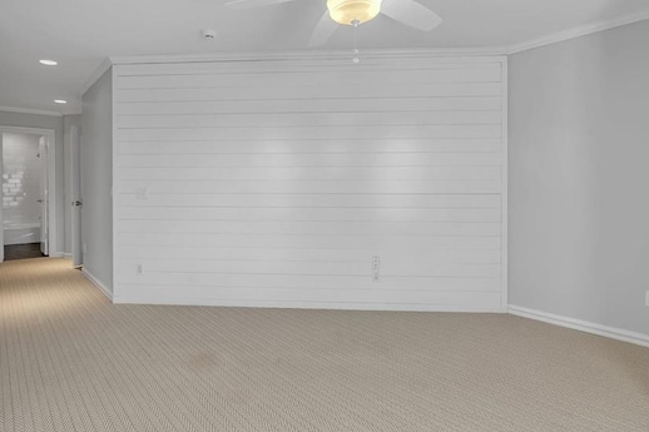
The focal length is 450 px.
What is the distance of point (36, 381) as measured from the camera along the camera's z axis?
2.87 meters

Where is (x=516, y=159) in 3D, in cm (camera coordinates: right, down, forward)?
(184, -54, 434)

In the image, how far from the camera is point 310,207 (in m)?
4.60

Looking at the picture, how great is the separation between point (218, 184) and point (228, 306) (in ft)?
4.16

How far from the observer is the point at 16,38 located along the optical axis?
3.90m

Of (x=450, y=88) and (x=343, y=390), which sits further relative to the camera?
(x=450, y=88)

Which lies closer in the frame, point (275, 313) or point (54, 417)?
point (54, 417)

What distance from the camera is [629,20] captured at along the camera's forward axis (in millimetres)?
3548

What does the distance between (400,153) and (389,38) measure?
1.10 meters

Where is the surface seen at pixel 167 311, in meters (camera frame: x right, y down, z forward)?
(-1.57, 0.95, 4.52)

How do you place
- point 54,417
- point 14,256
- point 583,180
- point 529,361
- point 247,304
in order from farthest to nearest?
point 14,256, point 247,304, point 583,180, point 529,361, point 54,417

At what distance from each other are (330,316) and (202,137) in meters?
2.25

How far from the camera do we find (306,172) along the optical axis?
15.0 feet

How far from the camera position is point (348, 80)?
4.49 metres

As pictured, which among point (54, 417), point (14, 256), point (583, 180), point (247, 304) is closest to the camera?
point (54, 417)

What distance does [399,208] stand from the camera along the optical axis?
4519 mm

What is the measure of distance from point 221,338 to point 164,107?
8.18 feet

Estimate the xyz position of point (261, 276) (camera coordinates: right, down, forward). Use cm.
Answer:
(-66, 62, 470)

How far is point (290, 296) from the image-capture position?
15.3ft

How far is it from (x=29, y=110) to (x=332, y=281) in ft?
20.8

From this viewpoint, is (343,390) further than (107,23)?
No

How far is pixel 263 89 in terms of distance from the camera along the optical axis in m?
4.58

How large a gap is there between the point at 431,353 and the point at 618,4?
293 centimetres
